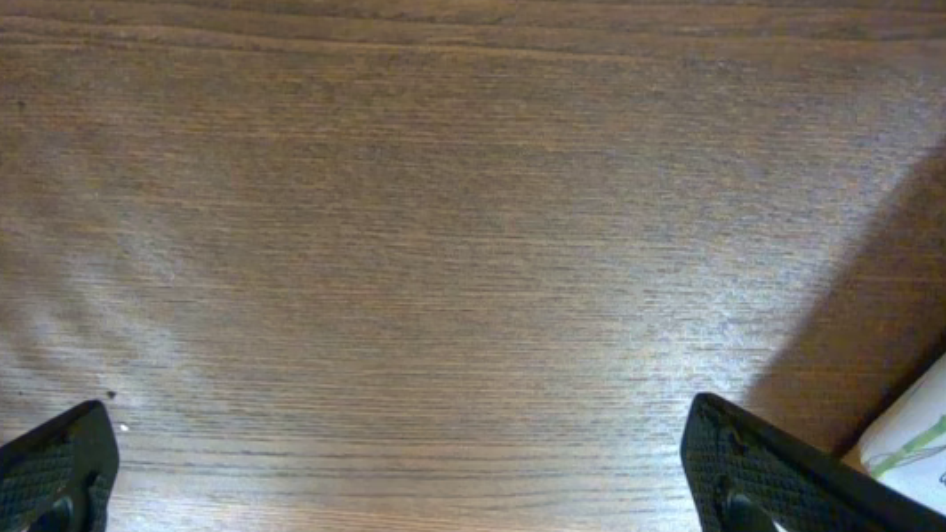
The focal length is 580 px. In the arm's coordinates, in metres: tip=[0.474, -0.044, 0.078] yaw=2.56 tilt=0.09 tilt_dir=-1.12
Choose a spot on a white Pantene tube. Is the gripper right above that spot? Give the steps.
White Pantene tube: at (918, 440)
Going straight down, the gripper lands at: (423, 224)
Offset right in the picture ≈ 0.165 m
Offset up in the picture ≈ -0.069 m
Picture right, in the arm's axes = (cos(yaw), sin(yaw)) = (cos(2.56), sin(2.56)) = (-0.836, 0.549)
Picture up, in the arm's axes = (-sin(yaw), cos(yaw)) = (-0.549, -0.836)
Move = offset right × picture right + offset up × picture up = 0.165 × (-0.836, 0.549) + (-0.069) × (-0.549, -0.836) = (-0.100, 0.148) m
Goal = tip + move = (0.474, -0.044) + (-0.100, 0.148) = (0.374, 0.104) m
Length of the move = √((-0.100)² + 0.148²) = 0.179 m
Lined up (within 0.02 m)? 0.179 ≥ 0.02, so no
